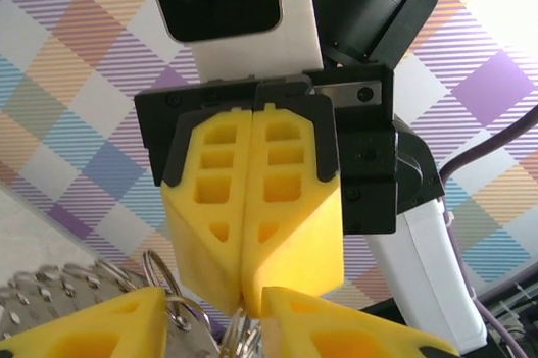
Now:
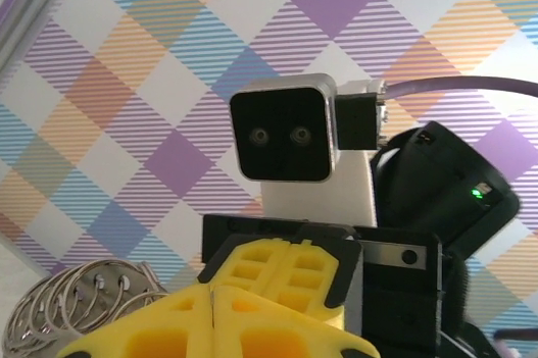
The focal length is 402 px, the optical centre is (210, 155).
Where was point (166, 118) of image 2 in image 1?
[159, 55]
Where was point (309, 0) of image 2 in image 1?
out of view
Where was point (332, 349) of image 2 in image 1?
on the gripper
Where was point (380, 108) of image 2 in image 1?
moved
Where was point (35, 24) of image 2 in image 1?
out of view
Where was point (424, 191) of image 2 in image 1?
moved
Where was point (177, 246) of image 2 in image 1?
hidden
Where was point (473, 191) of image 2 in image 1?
moved
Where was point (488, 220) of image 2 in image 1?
moved
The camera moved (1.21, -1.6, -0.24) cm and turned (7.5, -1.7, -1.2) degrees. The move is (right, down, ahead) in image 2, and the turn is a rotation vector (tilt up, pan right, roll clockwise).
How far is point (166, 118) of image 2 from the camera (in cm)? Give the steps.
In image 1: (159, 55)
Lens distortion: small
Without the rotation = (159, 55) rotated by (-7.5, 1.7, 1.2) degrees = (174, 109)
Shift in y = 109 - 118 = -9 px, too small to triangulate
Estimated depth: about 65.9 cm
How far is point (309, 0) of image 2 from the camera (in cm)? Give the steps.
In image 1: out of view, so can't triangulate
Estimated depth: about 57.7 cm
